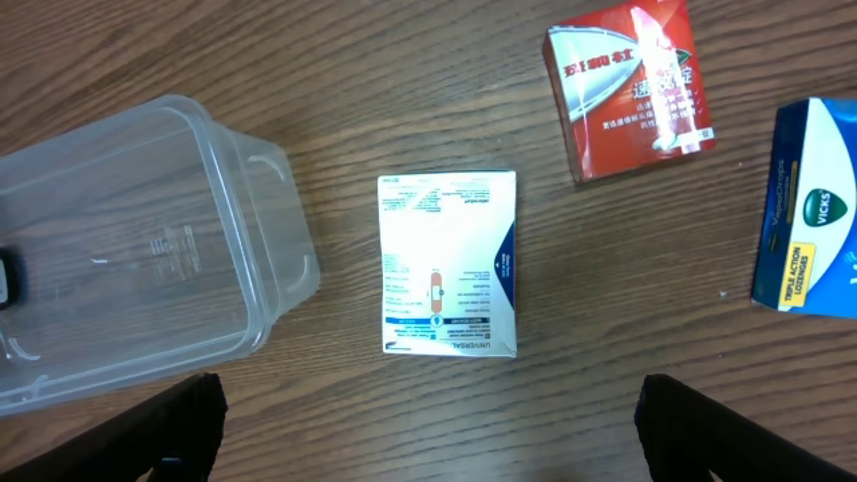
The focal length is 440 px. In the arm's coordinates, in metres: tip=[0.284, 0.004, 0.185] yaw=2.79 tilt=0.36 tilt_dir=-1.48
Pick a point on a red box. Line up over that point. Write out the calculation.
Red box: pixel (620, 51)
Going straight down, the gripper lands at: (470, 270)
Gap right in the image: about 0.078 m
Gap up in the image: about 0.121 m
Image right, in the arm's axes = (cos(yaw), sin(yaw)) = (cos(2.79), sin(2.79)) = (-0.939, 0.344)
Image up, in the arm's axes = (-sin(yaw), cos(yaw)) = (-0.344, -0.939)
Move = gap right * image right + gap up * image up = 0.078 * (-0.939, 0.344) + 0.121 * (-0.344, -0.939) = (-0.115, -0.087) m
Goal = tip + move = (0.284, 0.004) + (-0.115, -0.087) = (0.169, -0.083) m
Length of the move = sqrt((-0.115)^2 + (-0.087)^2) = 0.144 m
Lined up before the move (within 0.02 m)? 0.144 >= 0.02, so no
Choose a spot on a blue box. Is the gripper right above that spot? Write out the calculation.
Blue box: pixel (805, 283)
Going straight down, the gripper lands at: (470, 270)
Gap right in the image: about 0.177 m
Gap up in the image: about -0.002 m
Image right, in the arm's axes = (cos(yaw), sin(yaw)) = (cos(2.79), sin(2.79)) = (-0.939, 0.344)
Image up, in the arm's axes = (-sin(yaw), cos(yaw)) = (-0.344, -0.939)
Move = gap right * image right + gap up * image up = 0.177 * (-0.939, 0.344) + (-0.002) * (-0.344, -0.939) = (-0.166, 0.063) m
Goal = tip + move = (0.284, 0.004) + (-0.166, 0.063) = (0.118, 0.067) m
Length of the move = sqrt((-0.166)^2 + 0.063^2) = 0.178 m
Lined up (within 0.02 m)? 0.178 >= 0.02, so no
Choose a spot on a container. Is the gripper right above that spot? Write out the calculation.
Container: pixel (156, 240)
Going straight down, the gripper lands at: (470, 270)
Gap right in the image: about -0.242 m
Gap up in the image: about 0.008 m
Image right, in the arm's axes = (cos(yaw), sin(yaw)) = (cos(2.79), sin(2.79)) = (-0.939, 0.344)
Image up, in the arm's axes = (-sin(yaw), cos(yaw)) = (-0.344, -0.939)
Move = gap right * image right + gap up * image up = -0.242 * (-0.939, 0.344) + 0.008 * (-0.344, -0.939) = (0.224, -0.091) m
Goal = tip + move = (0.284, 0.004) + (0.224, -0.091) = (0.508, -0.087) m
Length of the move = sqrt(0.224^2 + (-0.091)^2) = 0.242 m
Lined up (within 0.02 m)? 0.242 >= 0.02, so no
